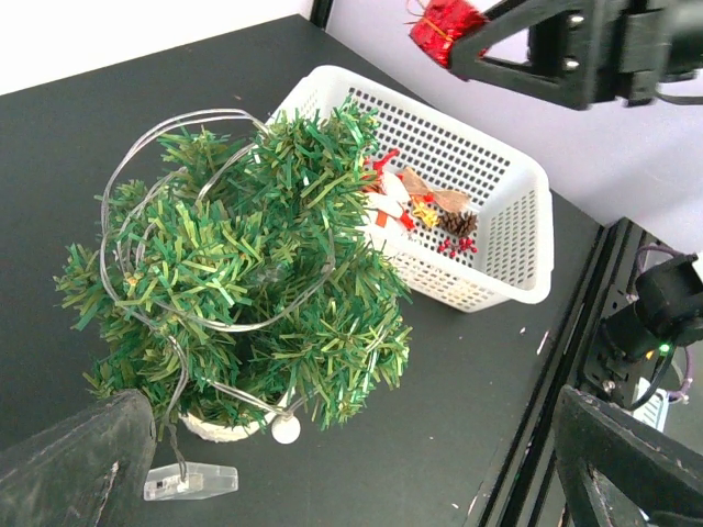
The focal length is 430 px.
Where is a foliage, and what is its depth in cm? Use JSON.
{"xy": [227, 258], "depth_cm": 18.4}
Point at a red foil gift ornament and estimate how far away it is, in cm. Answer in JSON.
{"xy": [447, 21], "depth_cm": 24.0}
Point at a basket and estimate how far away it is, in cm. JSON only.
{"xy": [455, 156], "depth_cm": 61.4}
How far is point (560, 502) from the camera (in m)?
0.436
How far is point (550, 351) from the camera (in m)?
0.550
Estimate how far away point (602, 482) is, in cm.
8.1
